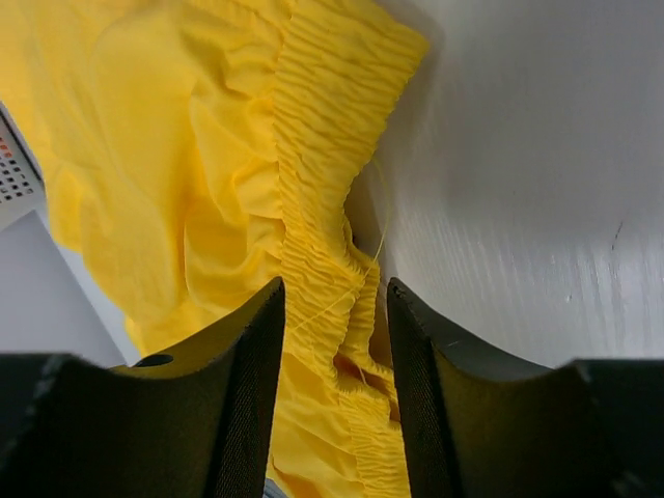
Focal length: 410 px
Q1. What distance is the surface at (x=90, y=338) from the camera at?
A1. Around 81.4 centimetres

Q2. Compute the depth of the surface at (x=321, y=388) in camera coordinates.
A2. Around 24.3 centimetres

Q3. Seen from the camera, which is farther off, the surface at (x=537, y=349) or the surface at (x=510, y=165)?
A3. The surface at (x=537, y=349)

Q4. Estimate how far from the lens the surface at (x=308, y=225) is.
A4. Around 18.8 centimetres

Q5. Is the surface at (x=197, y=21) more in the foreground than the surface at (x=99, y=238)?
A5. Yes

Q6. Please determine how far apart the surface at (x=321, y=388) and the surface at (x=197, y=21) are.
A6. Around 20.5 centimetres

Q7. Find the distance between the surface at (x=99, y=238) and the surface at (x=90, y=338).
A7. Around 50.3 centimetres

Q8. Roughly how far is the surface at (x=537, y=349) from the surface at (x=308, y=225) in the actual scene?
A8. Around 11.4 centimetres

